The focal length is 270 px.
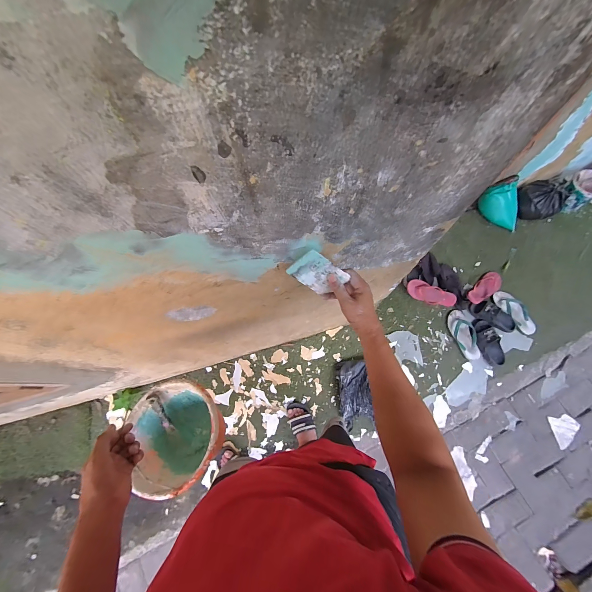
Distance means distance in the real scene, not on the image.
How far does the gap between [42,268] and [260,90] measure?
356mm

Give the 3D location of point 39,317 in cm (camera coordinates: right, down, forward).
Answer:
(-45.8, 3.8, 47.8)

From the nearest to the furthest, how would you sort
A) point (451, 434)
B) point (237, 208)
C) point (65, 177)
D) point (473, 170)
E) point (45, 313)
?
1. point (65, 177)
2. point (237, 208)
3. point (473, 170)
4. point (45, 313)
5. point (451, 434)

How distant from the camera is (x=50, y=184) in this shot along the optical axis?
0.251 meters

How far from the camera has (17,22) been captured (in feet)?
0.510

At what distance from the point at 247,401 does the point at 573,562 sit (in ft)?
5.158

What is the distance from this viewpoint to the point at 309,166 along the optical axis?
1.045ft

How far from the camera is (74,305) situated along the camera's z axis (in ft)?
1.530

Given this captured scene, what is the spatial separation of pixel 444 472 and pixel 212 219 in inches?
18.13

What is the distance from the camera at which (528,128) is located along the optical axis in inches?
14.45

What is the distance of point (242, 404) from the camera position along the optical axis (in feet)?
4.401

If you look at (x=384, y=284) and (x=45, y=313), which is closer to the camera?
(x=45, y=313)

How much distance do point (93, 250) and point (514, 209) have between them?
6.491ft

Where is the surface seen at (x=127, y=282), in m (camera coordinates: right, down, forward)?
(-0.278, -0.023, 0.443)

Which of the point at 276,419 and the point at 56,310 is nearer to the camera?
the point at 56,310

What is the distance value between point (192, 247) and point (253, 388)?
3.600 ft

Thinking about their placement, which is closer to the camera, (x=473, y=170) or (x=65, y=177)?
(x=65, y=177)

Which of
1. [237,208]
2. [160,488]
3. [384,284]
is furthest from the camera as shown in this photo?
[384,284]

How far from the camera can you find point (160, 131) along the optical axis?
235 mm

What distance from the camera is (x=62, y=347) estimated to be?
63.0 centimetres

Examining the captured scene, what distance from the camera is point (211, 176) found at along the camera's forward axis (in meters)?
0.295

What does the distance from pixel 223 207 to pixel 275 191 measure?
71 millimetres

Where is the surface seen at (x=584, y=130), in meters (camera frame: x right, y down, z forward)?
(1.476, -0.844, 1.368)
